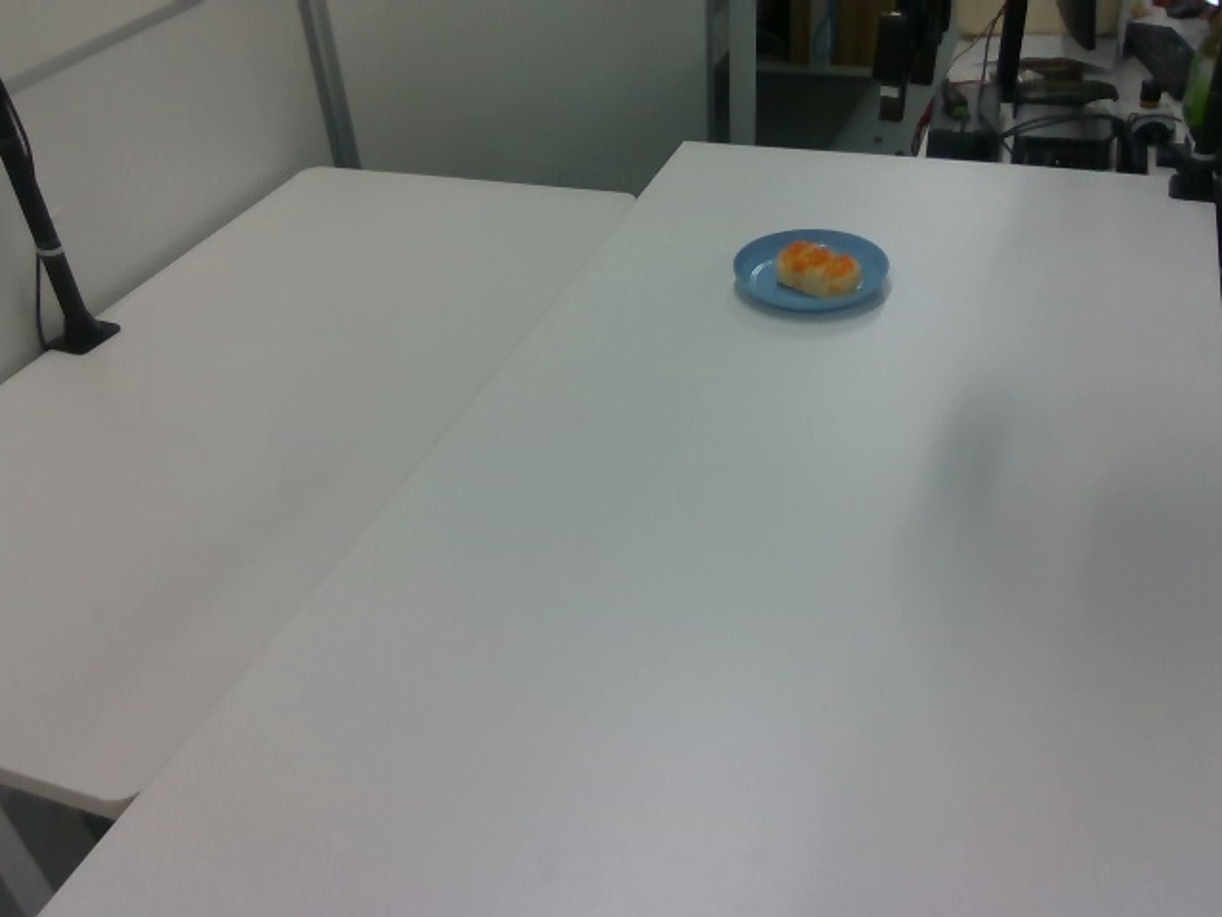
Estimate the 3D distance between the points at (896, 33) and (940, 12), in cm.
7.9
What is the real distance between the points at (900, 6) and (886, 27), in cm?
3.3
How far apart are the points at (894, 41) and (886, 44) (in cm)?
0.9
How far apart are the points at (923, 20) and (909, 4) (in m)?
0.025
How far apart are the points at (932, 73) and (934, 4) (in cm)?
8.6
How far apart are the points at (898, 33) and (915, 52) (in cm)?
3.9
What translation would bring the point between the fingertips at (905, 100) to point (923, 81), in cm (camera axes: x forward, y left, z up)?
2.6, -2.4, 2.7
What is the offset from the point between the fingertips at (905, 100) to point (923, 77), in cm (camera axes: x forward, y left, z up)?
2.4, -2.3, 3.0
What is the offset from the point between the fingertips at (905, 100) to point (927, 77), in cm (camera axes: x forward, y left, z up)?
2.2, -2.6, 2.9
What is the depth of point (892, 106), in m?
1.077
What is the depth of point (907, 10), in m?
1.036
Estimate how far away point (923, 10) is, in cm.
104.8
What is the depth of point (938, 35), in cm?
111.4
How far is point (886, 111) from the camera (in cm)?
108.3
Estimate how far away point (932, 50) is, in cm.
112.9
